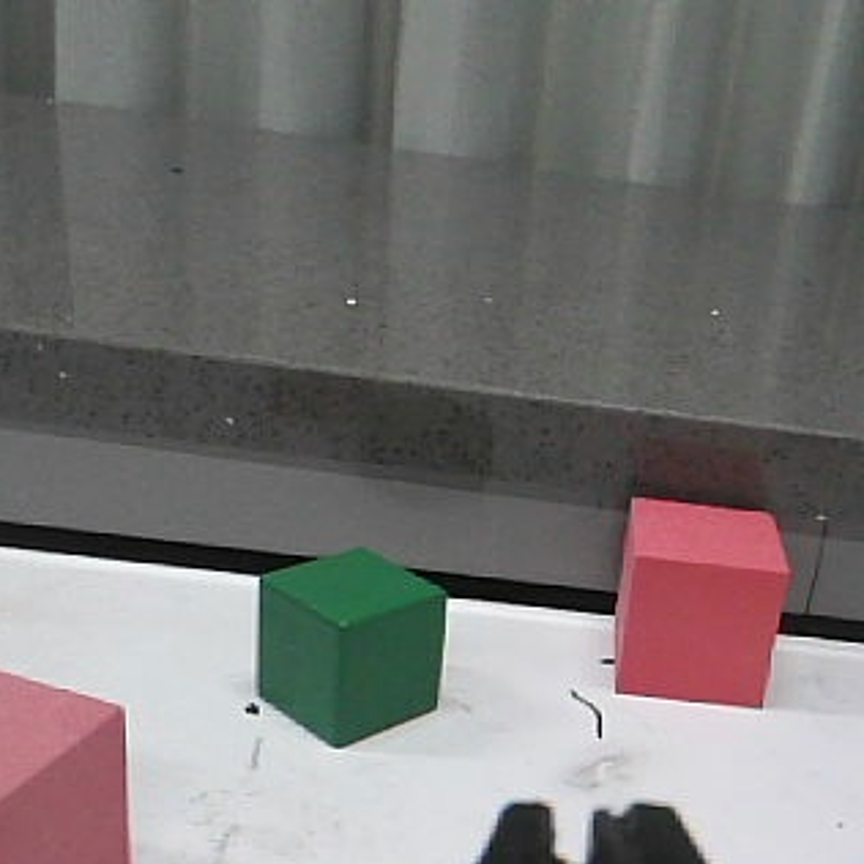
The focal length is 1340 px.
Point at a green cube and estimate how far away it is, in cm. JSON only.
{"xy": [348, 654], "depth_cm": 45.1}
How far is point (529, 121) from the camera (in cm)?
113.9
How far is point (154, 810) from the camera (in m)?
0.420
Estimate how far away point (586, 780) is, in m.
0.467
